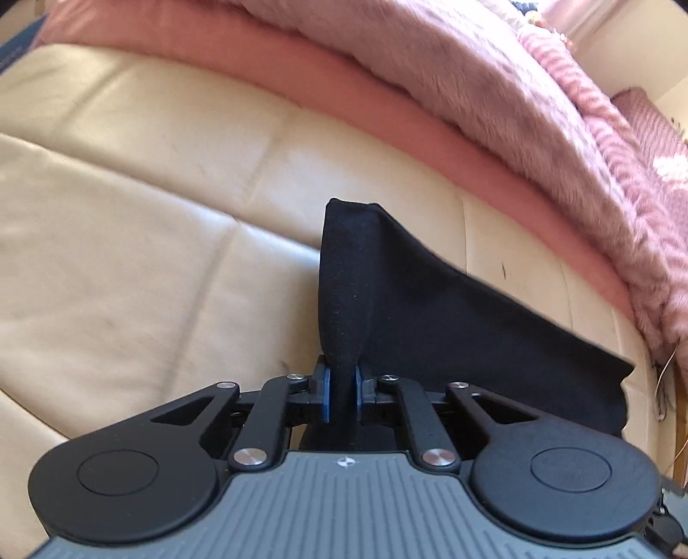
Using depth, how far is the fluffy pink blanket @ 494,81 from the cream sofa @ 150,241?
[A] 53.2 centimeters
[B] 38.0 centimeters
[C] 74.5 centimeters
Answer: [B]
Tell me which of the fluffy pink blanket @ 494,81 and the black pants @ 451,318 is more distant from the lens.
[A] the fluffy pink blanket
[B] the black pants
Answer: [A]
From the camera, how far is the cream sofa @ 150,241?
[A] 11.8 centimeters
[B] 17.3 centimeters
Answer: [B]
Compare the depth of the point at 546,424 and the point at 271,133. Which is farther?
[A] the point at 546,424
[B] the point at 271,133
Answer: [B]
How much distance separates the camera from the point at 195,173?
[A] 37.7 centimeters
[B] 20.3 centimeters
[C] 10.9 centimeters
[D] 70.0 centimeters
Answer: [B]
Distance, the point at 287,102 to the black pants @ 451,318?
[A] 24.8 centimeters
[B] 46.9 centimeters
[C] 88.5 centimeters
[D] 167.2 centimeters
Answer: [A]
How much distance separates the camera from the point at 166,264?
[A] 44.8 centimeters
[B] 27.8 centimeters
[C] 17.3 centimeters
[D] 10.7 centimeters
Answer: [C]
